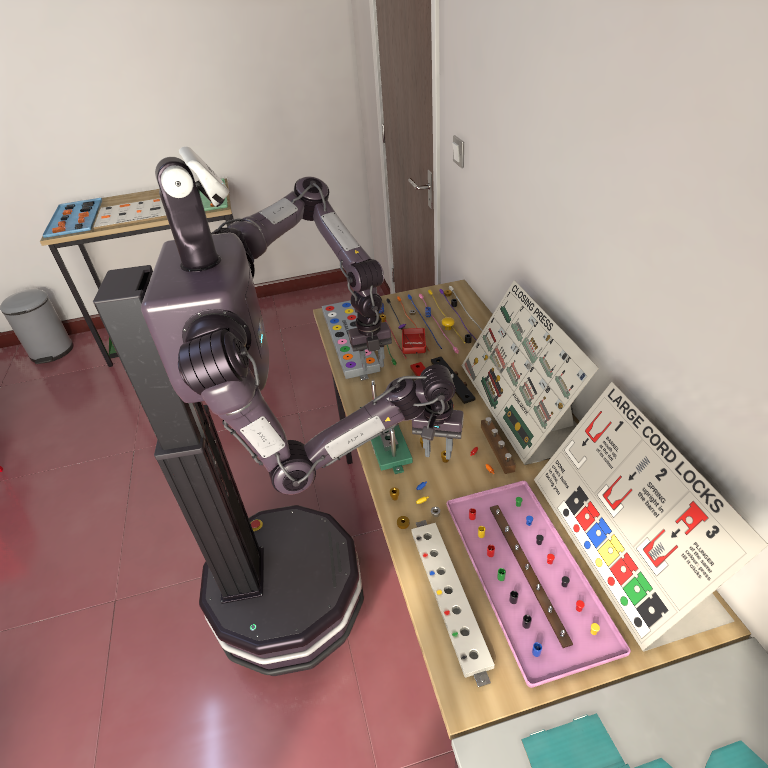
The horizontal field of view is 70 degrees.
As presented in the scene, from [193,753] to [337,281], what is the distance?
9.186 feet

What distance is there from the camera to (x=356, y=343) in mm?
1489

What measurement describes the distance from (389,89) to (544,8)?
56.74 inches

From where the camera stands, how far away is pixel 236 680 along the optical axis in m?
1.775

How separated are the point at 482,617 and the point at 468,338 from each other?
2.984ft

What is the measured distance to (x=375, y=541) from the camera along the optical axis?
2143 millimetres

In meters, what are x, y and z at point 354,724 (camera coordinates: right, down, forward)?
(-0.089, 1.028, 1.651)

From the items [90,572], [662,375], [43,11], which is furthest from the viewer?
[43,11]

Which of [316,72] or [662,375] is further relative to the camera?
[316,72]

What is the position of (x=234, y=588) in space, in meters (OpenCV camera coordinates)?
(-0.459, 0.628, 1.680)

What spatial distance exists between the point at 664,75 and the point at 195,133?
2.705 metres

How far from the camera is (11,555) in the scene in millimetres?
2214

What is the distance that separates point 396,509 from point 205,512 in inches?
21.14

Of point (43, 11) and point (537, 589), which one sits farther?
point (43, 11)

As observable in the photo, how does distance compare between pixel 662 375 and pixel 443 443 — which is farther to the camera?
pixel 443 443

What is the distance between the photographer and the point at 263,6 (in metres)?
2.733

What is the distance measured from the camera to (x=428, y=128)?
6.921 ft

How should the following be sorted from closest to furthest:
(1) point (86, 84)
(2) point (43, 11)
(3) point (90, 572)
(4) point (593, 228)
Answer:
(4) point (593, 228) < (3) point (90, 572) < (2) point (43, 11) < (1) point (86, 84)

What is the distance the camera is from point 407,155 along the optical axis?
2458 millimetres

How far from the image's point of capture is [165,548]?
2.187m

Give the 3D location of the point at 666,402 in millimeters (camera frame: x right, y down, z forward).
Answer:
(566, 37, 1095)

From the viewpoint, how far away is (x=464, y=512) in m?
1.245

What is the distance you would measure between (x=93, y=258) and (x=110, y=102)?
2.920ft
